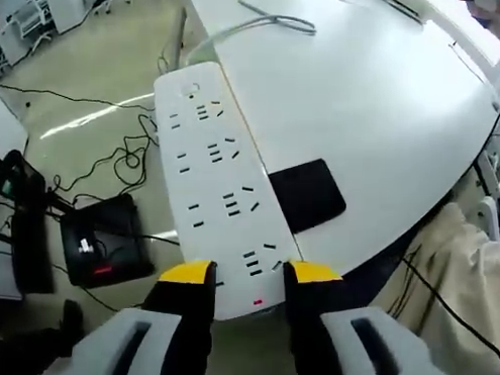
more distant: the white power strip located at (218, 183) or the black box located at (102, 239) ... the black box
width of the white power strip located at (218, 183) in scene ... 7 cm
